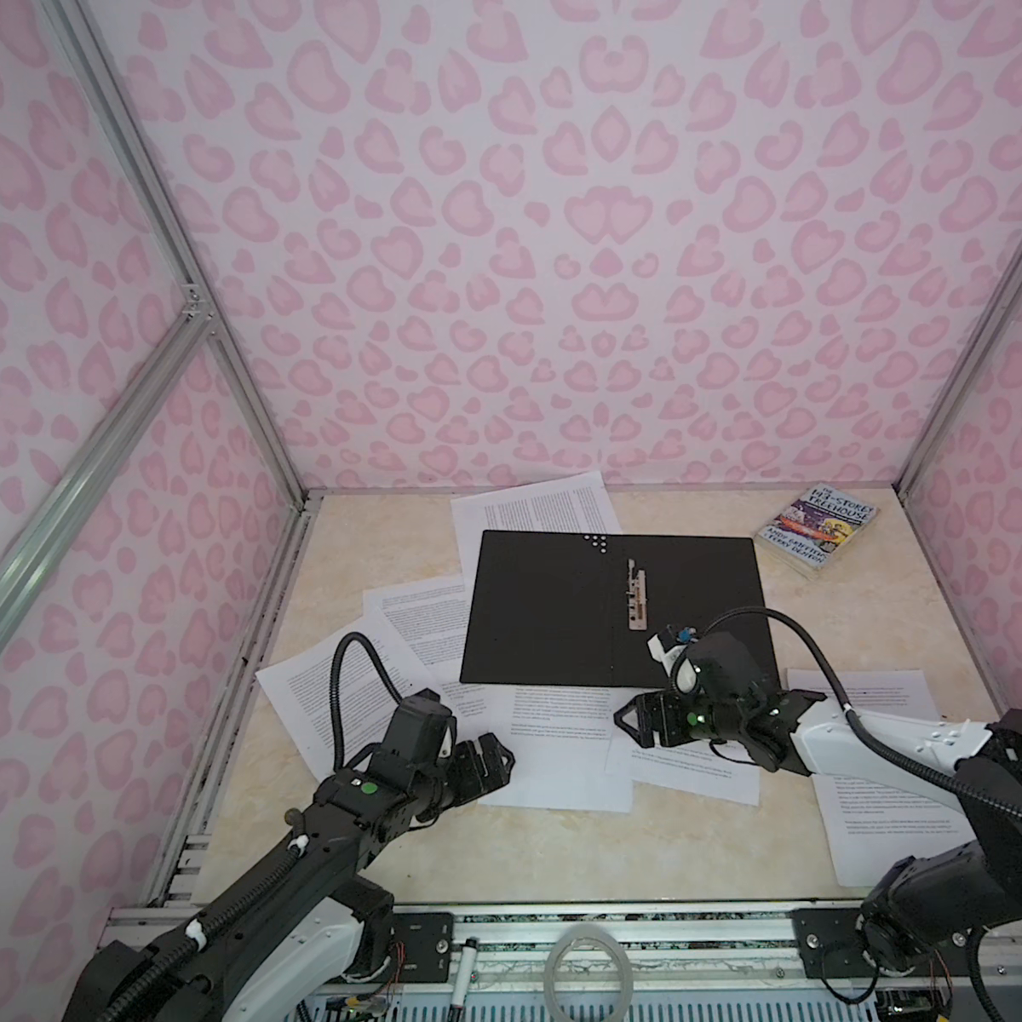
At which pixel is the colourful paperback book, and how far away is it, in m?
(818, 525), 1.147 m
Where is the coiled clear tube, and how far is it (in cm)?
(581, 930), 78.5 cm
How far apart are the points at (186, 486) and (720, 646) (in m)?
0.794
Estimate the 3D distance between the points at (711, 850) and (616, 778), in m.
0.149
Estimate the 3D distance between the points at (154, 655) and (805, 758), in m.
0.834
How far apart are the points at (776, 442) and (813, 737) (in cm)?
70.8
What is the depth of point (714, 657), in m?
0.699
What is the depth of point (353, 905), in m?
0.642
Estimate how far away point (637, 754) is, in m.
0.902
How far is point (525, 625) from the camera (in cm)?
103.2
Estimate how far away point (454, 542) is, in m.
1.157
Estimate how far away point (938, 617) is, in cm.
105.4
